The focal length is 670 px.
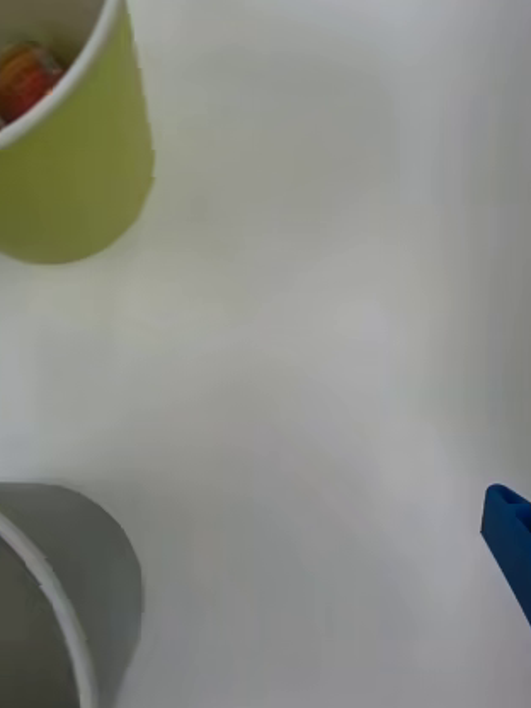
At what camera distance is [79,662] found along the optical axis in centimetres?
24.1

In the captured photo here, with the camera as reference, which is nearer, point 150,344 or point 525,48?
point 150,344

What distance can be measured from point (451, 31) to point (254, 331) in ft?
0.969

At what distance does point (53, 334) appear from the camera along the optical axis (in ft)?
1.632

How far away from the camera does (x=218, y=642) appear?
463 mm

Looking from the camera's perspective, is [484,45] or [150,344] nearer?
[150,344]

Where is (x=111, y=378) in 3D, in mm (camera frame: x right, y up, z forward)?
(-114, -18, 492)

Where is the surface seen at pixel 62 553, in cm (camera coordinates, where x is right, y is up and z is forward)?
(-9.1, -8.9, 30.0)

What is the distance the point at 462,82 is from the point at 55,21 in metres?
0.314

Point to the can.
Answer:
(21, 79)

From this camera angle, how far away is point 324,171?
1.692 feet

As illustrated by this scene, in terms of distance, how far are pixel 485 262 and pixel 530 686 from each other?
0.292m

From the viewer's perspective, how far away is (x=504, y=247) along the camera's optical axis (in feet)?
1.661

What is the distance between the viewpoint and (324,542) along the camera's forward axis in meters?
0.473

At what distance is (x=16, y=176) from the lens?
0.997ft

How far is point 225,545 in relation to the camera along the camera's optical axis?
1.553ft

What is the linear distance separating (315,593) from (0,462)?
9.53 inches
